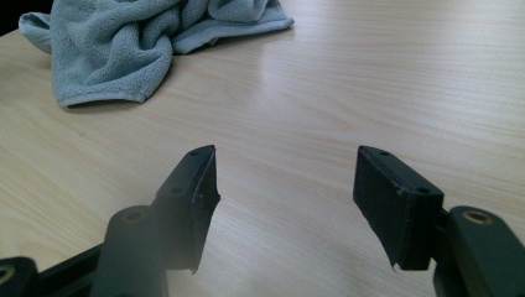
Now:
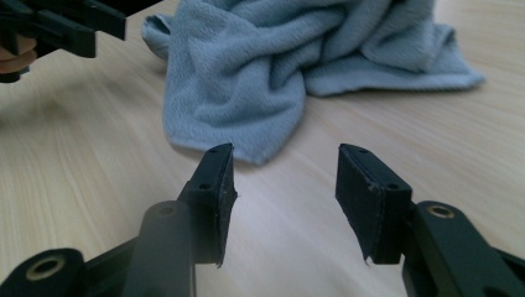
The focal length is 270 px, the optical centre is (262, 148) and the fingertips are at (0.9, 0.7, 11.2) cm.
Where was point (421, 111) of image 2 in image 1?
[260, 47]
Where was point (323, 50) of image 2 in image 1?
[181, 18]
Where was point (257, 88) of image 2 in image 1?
[127, 45]
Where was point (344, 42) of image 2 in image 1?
[193, 8]
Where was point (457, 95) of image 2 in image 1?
[279, 33]
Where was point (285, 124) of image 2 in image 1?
[156, 68]
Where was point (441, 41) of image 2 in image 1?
[265, 3]
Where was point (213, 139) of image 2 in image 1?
[98, 89]
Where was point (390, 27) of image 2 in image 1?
out of view
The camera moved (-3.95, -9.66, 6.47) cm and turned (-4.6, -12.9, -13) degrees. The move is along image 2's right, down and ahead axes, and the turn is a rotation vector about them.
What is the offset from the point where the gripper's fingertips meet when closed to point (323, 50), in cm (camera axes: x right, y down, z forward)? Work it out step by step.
In image 1: (181, 18)
Lens distortion: small
Corrected for the turn = (181, 18) rotated by (4.6, 12.9, 13) degrees = (275, -14)
Disparity in y = -14 - 50 = -64 px
Pixels from centre = -14 - 148 = -162 px
Depth = (focal length * move down - pixels from centre * move ahead) / disparity = (270 * (-9.66) - (-162) * 6.47) / (-64) = (-2608.2 - (-1048.14)) / (-64) = -1560.06 / (-64) = 24.4 cm
Right of the camera = (x - centre x) * depth / focal length = (323 - 262) * 24.4 / 270 = 5.5 cm
Down from the camera = (y - centre y) * depth / focal length = (50 - 148) * 24.4 / 270 = -8.9 cm
Offset = (right, down, depth) - fingertips = (5.5, -8.9, 24.4) - (0.9, 0.7, 11.2) = (4.6, -9.6, 13.2) cm
Is that point where the fingertips would close? no
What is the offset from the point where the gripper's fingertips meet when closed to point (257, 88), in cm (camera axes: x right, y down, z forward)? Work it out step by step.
In image 1: (127, 45)
Lens distortion: small
Corrected for the turn = (127, 45) rotated by (4.6, 12.9, 13) degrees = (220, 8)
Disparity in y = 8 - 88 = -80 px
Pixels from centre = 8 - 148 = -140 px
Depth = (focal length * move down - pixels from centre * move ahead) / disparity = (270 * (-9.66) - (-140) * 6.47) / (-80) = (-2608.2 - (-905.8)) / (-80) = -1702.4 / (-80) = 21.3 cm
Right of the camera = (x - centre x) * depth / focal length = (257 - 262) * 21.3 / 270 = -0.4 cm
Down from the camera = (y - centre y) * depth / focal length = (88 - 148) * 21.3 / 270 = -4.7 cm
Offset = (right, down, depth) - fingertips = (-0.4, -4.7, 21.3) - (0.9, 0.7, 11.2) = (-1.3, -5.4, 10.1) cm
Is that point where the fingertips would close? no
